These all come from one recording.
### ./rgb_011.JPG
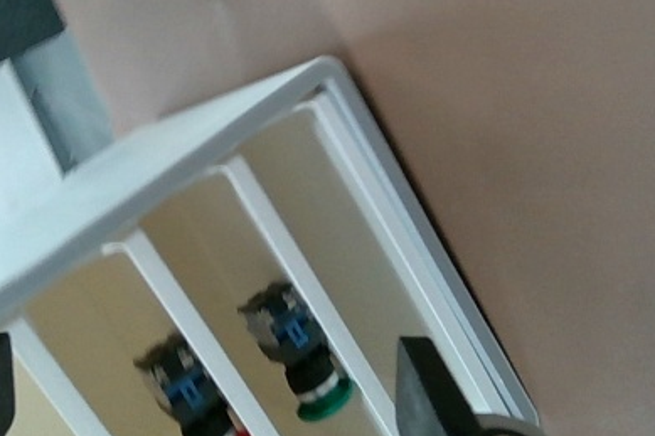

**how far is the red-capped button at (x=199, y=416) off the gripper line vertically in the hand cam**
4.7 inches down

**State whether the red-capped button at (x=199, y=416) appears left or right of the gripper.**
Left

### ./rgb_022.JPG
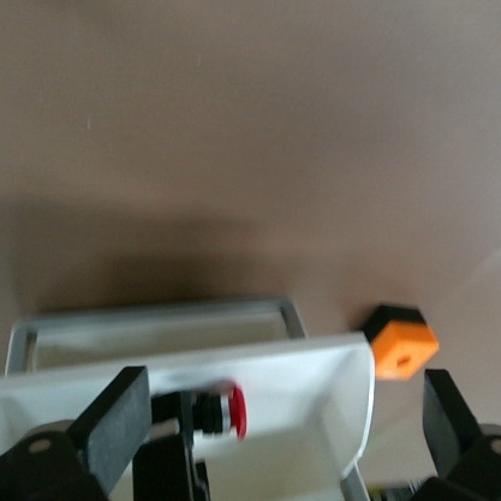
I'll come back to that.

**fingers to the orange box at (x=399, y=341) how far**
17.5 inches

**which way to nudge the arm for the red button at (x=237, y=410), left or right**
Left

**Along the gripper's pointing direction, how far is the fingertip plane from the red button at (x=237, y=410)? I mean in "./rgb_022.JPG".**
6.9 inches

